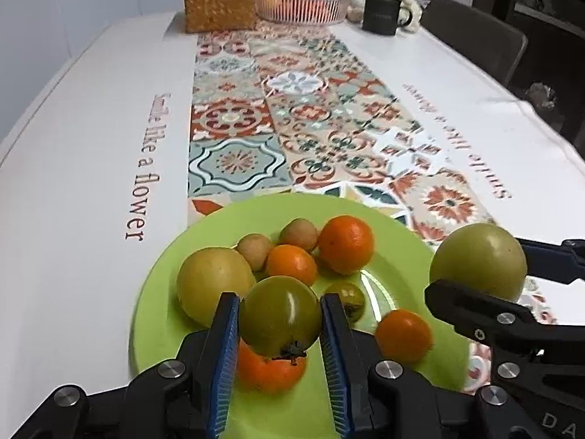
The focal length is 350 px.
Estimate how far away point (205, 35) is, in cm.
66.5
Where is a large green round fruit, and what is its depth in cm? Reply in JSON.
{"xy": [479, 262], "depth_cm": 13.6}
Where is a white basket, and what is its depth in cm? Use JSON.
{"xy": [304, 2], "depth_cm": 69.5}
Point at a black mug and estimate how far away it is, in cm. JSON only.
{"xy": [381, 13], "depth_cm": 68.0}
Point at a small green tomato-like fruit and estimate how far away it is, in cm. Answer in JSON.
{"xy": [281, 315], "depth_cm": 10.7}
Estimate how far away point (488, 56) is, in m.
0.627
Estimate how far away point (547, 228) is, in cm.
29.8
